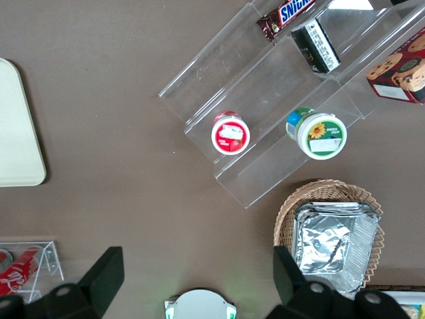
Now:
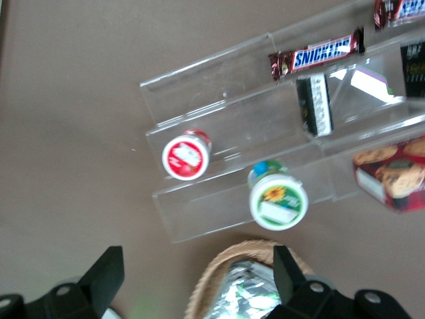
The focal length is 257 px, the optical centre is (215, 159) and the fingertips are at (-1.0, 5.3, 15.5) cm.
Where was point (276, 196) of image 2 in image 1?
[319, 132]
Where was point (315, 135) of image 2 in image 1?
[326, 72]
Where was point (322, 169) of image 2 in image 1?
[343, 98]
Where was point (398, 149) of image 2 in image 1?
[403, 51]
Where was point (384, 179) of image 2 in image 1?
[401, 80]
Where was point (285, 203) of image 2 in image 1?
[328, 134]
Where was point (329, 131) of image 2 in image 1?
[338, 63]
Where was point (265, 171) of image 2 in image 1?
[299, 118]
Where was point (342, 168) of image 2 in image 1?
[360, 89]
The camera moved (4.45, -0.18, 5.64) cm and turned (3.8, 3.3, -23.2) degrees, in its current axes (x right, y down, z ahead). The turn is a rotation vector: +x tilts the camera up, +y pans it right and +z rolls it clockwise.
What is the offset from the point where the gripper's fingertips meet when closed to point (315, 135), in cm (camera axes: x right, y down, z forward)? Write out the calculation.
In image 1: (326, 72)
Lens distortion: small, but the parallax is too slight for a reliable depth
Estimated depth ≈ 32.8 cm
Right of the camera = (x - centre x) * depth / focal length = (315 - 215) * 32.8 / 257 = 12.8 cm
Down from the camera = (y - centre y) * depth / focal length = (135 - 159) * 32.8 / 257 = -3.1 cm
Offset = (right, down, depth) - fingertips = (12.8, -3.1, 32.8) - (-1.0, 5.3, 15.5) = (13.8, -8.4, 17.3) cm
Between the fingers? no
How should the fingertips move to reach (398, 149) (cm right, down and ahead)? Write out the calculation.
In image 1: (403, 51)
Lens distortion: small
With the camera's turn undone = (403, 51) rotated by (-3.8, -3.3, 23.2) degrees = (401, 149)
Parallax in x = 401 - 398 = 3 px, too small to triangulate
Estimated depth ≈ 28.5 cm
Right of the camera ≈ 20.6 cm
Down from the camera ≈ -1.1 cm
Offset = (right, down, depth) - fingertips = (20.6, -1.1, 28.5) - (-1.0, 5.3, 15.5) = (21.6, -6.4, 13.0) cm
Between the fingers? no
